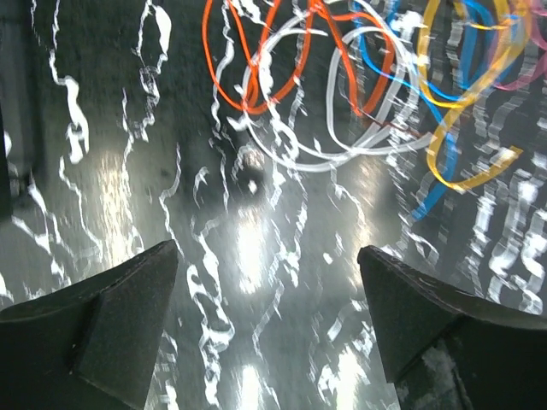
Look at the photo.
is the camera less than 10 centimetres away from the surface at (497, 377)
Yes.
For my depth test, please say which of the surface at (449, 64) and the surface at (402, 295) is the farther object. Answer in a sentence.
Seen from the camera, of the surface at (449, 64) and the surface at (402, 295) the further one is the surface at (449, 64).
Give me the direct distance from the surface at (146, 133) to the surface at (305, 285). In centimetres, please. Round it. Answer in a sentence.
distance from the surface at (146, 133) to the surface at (305, 285) is roughly 17 centimetres
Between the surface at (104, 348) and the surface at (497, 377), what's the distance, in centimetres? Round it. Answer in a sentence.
The distance separating the surface at (104, 348) and the surface at (497, 377) is roughly 9 centimetres.
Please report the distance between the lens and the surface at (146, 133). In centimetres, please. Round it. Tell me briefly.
The surface at (146, 133) is at a depth of 23 centimetres.
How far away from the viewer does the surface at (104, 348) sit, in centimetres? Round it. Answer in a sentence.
Relative to the camera, the surface at (104, 348) sits at a depth of 8 centimetres.
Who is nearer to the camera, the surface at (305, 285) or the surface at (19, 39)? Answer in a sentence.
Out of the surface at (305, 285) and the surface at (19, 39), closest to the camera is the surface at (19, 39).
